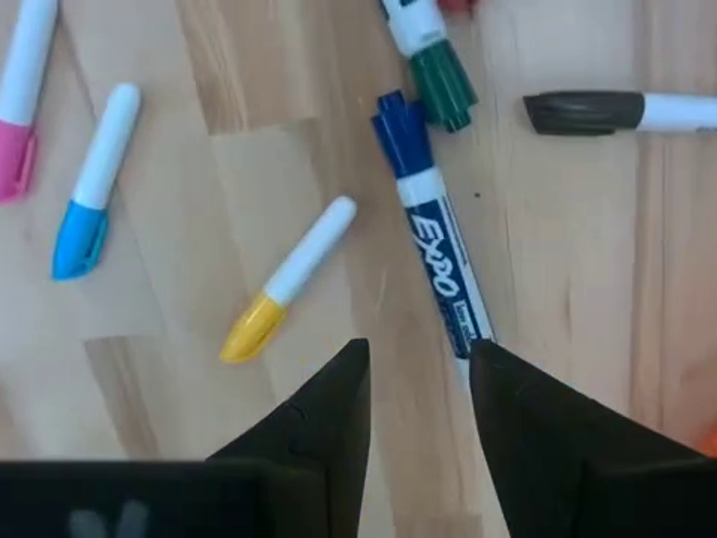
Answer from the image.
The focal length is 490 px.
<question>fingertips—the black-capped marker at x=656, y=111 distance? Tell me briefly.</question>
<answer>12.0 cm, roughly.</answer>
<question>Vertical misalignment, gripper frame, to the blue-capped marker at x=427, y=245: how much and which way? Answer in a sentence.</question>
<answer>Go 0.3 cm up.</answer>
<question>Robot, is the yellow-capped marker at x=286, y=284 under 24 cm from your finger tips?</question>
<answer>Yes.</answer>
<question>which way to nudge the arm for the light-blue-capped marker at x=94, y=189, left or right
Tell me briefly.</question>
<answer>My answer: left.</answer>
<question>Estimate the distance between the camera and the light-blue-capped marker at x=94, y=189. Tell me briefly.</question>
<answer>18.9 cm from the camera.</answer>
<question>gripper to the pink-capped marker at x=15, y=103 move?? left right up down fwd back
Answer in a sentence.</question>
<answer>Shift 14.5 cm left, 5.1 cm up and 9.4 cm forward.</answer>
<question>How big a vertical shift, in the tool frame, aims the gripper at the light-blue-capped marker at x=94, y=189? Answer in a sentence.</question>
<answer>Move 1.9 cm up.</answer>
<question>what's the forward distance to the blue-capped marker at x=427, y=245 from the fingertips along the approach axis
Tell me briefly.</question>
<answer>7.0 cm more.</answer>
